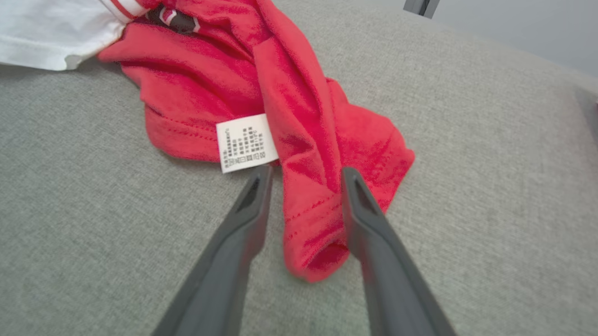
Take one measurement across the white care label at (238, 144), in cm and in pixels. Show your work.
Physical size ≈ 2.6 cm
Opposite edges: (219, 149), (271, 136)
Size in the image = sqrt((271 - 219)^2 + (149 - 136)^2) = 54 px
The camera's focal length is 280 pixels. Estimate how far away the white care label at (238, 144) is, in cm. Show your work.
Depth = focal length * physical size / size in the image = 280 * 2.6 / 54 = 13.5 cm
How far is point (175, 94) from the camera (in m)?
0.152
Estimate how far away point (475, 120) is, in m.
0.183
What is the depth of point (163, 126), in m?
0.137
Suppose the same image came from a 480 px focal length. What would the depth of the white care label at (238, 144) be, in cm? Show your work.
Depth = focal length * physical size / size in the image = 480 * 2.6 / 54 = 23.1 cm
